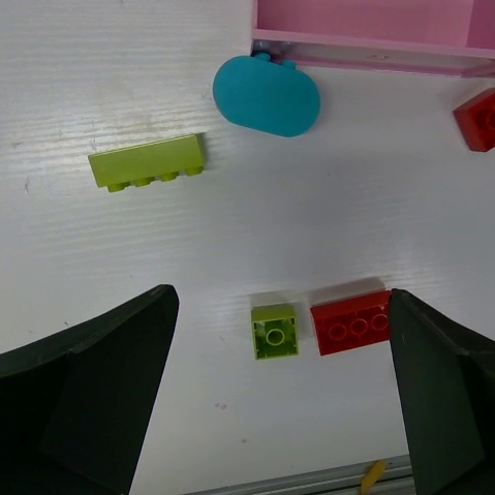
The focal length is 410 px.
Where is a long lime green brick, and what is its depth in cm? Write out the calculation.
Pixel: (120, 168)
Endpoints: (94, 175), (201, 153)
Apparent span = √((201 − 94)² + (175 − 153)²) = 109 px
True span ≈ 6.3 cm
Distance = focal length × true span / apparent span = 410 × 6.3 / 109 = 23.7 cm
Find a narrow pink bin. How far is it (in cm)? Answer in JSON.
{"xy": [455, 37], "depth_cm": 26.7}
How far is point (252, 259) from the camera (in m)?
0.294
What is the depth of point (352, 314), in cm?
29.5
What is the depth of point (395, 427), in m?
0.355
